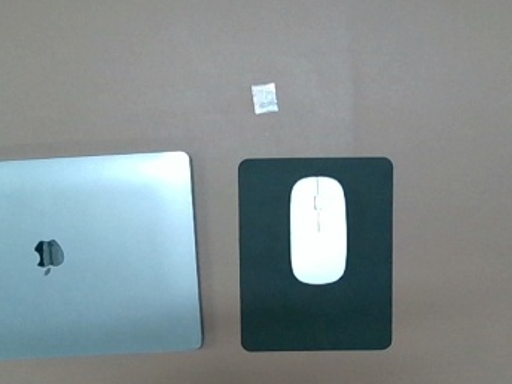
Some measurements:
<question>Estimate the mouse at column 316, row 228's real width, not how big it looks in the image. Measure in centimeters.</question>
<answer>I'd estimate 5.8 centimeters.</answer>
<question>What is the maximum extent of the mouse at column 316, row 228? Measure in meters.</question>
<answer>Approximately 0.113 meters.</answer>
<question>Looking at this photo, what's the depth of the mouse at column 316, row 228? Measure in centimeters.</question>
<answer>Roughly 61.3 centimeters.</answer>
